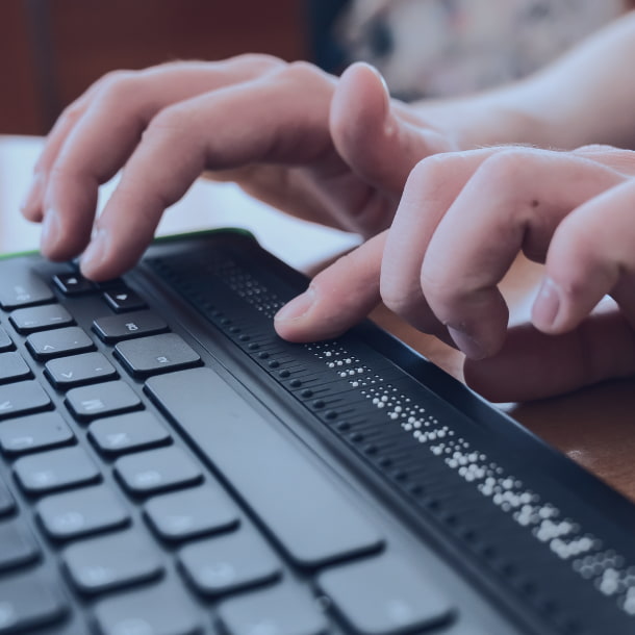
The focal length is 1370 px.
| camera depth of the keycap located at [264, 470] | 24.7 centimetres |
